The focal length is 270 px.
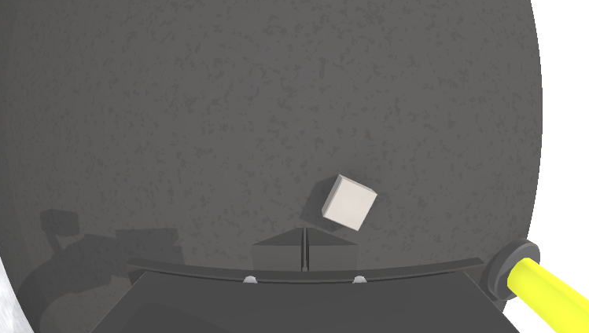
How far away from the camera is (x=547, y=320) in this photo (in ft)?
0.505

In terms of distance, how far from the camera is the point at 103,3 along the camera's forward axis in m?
0.223

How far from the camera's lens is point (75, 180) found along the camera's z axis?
258 mm

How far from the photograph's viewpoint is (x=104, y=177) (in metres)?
0.256

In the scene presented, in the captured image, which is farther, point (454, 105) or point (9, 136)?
point (9, 136)

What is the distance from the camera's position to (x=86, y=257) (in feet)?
0.903

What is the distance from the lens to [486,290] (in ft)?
0.868

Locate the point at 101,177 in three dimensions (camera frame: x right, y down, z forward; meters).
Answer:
(-0.227, 0.012, 0.256)

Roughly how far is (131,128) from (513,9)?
18.55 inches

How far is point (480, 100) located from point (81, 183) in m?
0.476

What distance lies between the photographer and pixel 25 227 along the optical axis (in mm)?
277

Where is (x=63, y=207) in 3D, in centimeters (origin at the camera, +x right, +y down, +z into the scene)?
(-31.9, 5.4, 26.5)

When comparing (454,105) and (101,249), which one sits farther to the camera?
(101,249)

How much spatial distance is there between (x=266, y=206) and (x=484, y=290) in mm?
309

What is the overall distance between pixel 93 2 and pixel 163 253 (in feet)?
1.071

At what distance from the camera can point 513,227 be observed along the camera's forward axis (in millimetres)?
249
